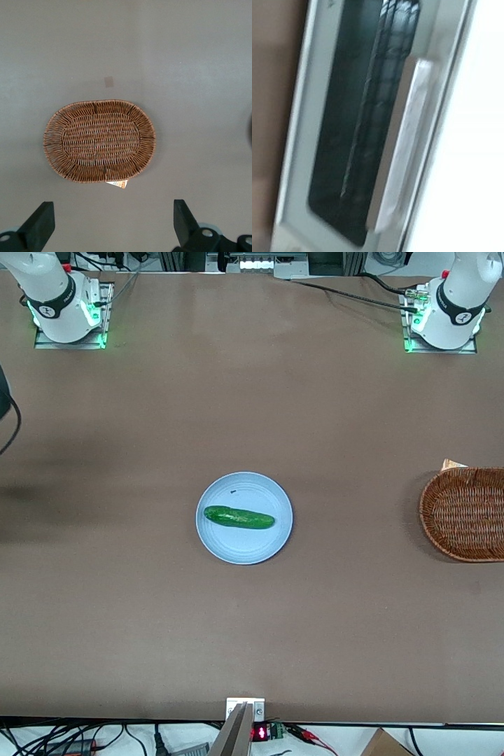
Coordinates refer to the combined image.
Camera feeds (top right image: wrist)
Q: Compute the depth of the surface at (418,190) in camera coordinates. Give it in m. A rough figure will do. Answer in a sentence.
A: In camera coordinates, the surface at (418,190) has a depth of 0.32 meters.
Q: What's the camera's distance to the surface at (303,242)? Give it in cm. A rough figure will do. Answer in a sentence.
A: Relative to the camera, the surface at (303,242) sits at a depth of 43 centimeters.
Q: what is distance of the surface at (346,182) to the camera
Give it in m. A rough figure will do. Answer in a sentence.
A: Measured from the camera, the surface at (346,182) is 0.44 meters away.
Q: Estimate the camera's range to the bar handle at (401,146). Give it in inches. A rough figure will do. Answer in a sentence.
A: The bar handle at (401,146) is at a depth of 12 inches.
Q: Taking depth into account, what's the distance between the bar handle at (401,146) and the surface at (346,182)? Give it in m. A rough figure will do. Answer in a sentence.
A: The direct distance between the bar handle at (401,146) and the surface at (346,182) works out to 0.15 meters.
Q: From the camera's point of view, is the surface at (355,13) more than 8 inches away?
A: yes
